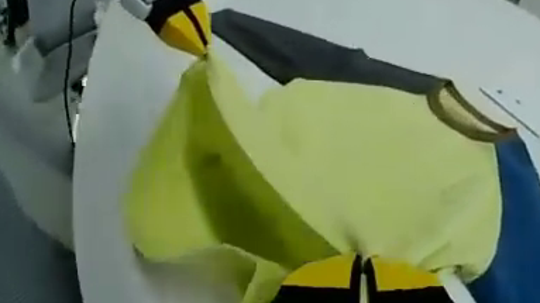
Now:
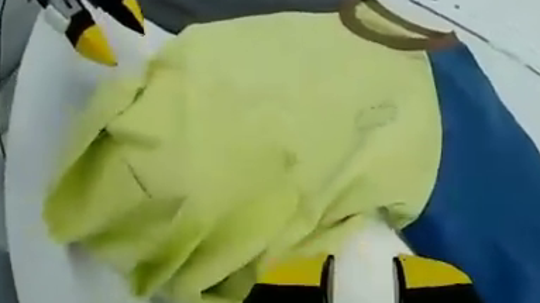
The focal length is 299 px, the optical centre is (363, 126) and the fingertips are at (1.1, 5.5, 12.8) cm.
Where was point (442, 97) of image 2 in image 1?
[503, 186]
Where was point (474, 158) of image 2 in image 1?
[522, 239]
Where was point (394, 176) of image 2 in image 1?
[466, 247]
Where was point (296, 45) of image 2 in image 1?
[393, 122]
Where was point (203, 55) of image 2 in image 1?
[310, 112]
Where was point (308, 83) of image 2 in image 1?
[404, 160]
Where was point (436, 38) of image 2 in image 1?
[502, 133]
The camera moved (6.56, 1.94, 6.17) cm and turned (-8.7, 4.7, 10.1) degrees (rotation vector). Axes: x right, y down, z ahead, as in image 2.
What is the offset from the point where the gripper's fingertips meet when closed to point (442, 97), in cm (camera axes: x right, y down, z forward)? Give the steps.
Same point in image 1: (503, 186)
Lens distortion: too large to triangulate
Estimated depth ≈ 24.9 cm
Right of the camera ≈ 6.8 cm
Down from the camera ≈ -2.4 cm
Offset = (right, down, depth) - fingertips = (6.8, -2.4, 24.9) - (1.1, 5.5, 12.8) = (5.7, -7.9, 12.1) cm
Between the fingers? no
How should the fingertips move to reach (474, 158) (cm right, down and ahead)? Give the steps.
Same point in image 1: (522, 239)
Lens distortion: too large to triangulate
Estimated depth ≈ 21.2 cm
Right of the camera ≈ 8.3 cm
Down from the camera ≈ 2.4 cm
Offset = (right, down, depth) - fingertips = (8.3, 2.4, 21.2) - (1.1, 5.5, 12.8) = (7.2, -3.1, 8.4) cm
Between the fingers? no
